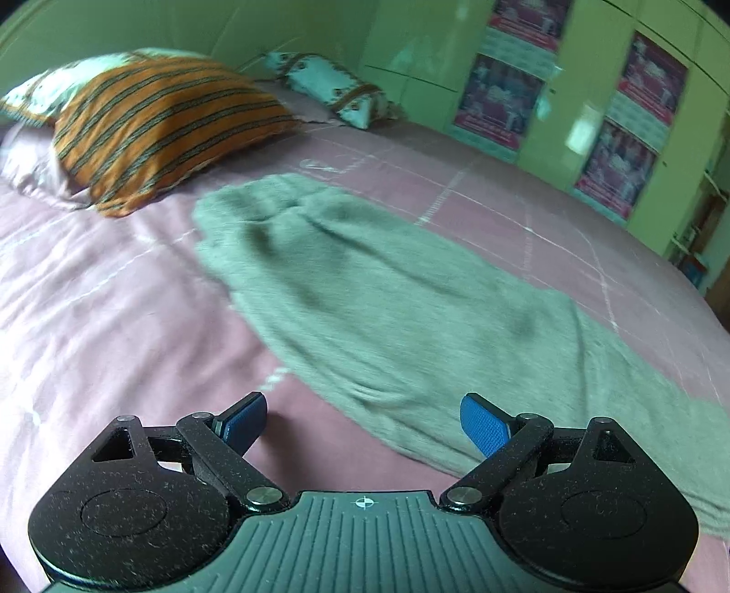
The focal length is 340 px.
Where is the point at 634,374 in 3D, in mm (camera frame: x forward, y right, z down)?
(272, 285, 60)

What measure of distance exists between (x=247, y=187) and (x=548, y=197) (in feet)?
2.88

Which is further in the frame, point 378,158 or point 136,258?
point 378,158

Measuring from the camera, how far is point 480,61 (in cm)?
133.2

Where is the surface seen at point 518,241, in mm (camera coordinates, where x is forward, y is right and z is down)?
(460, 228, -110)

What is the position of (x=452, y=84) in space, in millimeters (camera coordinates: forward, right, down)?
(1461, 473, -1224)

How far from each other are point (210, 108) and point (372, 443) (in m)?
0.42

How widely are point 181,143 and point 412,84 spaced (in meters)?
1.69

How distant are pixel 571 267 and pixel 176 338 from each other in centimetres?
51.8

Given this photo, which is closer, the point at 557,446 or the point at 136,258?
the point at 557,446

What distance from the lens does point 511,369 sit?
0.743 ft

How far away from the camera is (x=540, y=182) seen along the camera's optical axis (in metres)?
1.03

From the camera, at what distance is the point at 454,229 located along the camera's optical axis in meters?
0.43

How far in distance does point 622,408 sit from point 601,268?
37.4 centimetres

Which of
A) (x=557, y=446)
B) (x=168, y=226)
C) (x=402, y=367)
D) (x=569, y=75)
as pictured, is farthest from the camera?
(x=569, y=75)

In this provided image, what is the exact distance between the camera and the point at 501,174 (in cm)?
83.1

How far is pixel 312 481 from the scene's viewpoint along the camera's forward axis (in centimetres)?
13.7

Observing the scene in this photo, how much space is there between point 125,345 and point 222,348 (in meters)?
0.06

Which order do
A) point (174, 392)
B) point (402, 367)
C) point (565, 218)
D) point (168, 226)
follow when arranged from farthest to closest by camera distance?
point (565, 218)
point (168, 226)
point (402, 367)
point (174, 392)

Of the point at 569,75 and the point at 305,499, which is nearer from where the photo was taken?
the point at 305,499

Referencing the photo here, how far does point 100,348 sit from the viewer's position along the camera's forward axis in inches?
5.94

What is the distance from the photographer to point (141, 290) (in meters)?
0.19

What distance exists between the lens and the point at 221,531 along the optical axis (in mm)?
49
